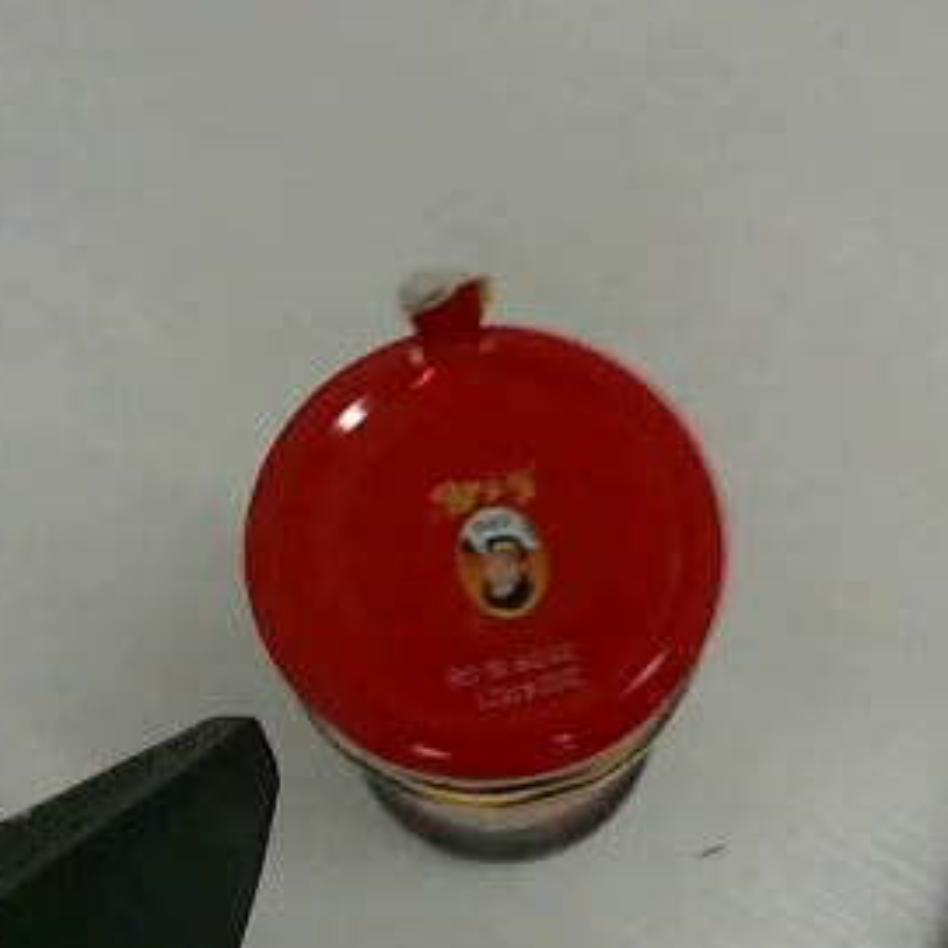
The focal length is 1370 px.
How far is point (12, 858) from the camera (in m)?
0.101
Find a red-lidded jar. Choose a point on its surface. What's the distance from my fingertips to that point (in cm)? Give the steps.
Where the fingertips would meet: pixel (634, 752), depth ≈ 14.9 cm
Red-lidded jar: pixel (480, 529), depth ≈ 18.5 cm
Ahead = object depth - fingertip depth = 18.5 - 14.9 = 3.6 cm
Right of the fingertips ≈ -2.2 cm
Down from the fingertips ≈ -2.6 cm
Straight-line distance = sqrt(ahead^2 + right^2 + down^2) = sqrt(3.6^2 + (-2.2)^2 + (-2.6)^2) = 5.0 cm
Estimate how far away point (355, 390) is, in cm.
18.8
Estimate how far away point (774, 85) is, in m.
0.370
